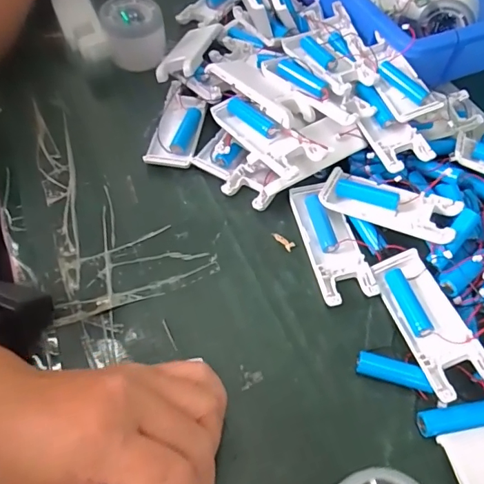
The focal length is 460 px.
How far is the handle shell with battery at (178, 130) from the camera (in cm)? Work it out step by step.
Endpoints: (178, 82), (147, 164)
Real size ≈ 8.1 cm
Size in the image = √((178 - 147)² + (164 - 82)²) = 88 px
Distance = focal length × real size / size in the image = 460 × 8.1 / 88 = 42.3 cm
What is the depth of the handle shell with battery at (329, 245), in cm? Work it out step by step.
Endpoints: (298, 188), (340, 305)
Real size ≈ 9.8 cm
Size in the image = √((340 - 298)² + (305 - 188)²) = 124 px
Distance = focal length × real size / size in the image = 460 × 9.8 / 124 = 36.4 cm
